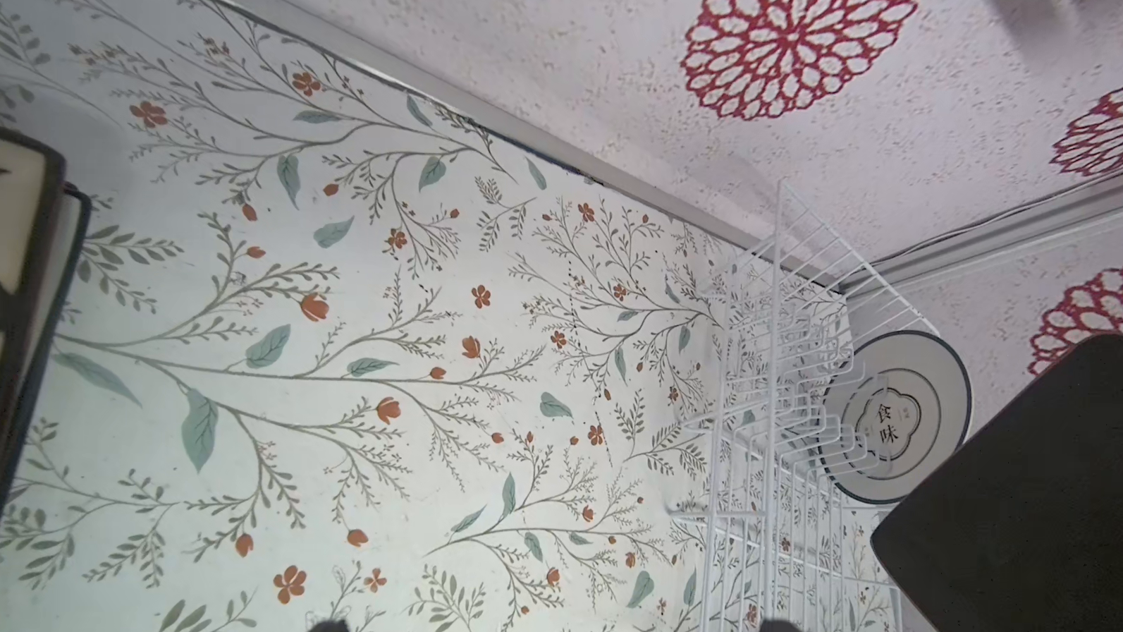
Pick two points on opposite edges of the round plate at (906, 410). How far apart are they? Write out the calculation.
Actual size: about 18.0 cm
Edges: (828, 471), (956, 354)
Size in the image = sqrt((956 - 828)^2 + (471 - 354)^2) = 173 px
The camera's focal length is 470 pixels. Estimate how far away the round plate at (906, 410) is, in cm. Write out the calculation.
Depth = focal length * actual size / size in the image = 470 * 18.0 / 173 = 48.9 cm
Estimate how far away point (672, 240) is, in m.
0.510
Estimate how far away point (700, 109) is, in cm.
45.3
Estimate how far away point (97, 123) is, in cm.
25.3
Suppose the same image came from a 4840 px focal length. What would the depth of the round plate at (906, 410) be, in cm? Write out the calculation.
Depth = focal length * actual size / size in the image = 4840 * 18.0 / 173 = 503.6 cm
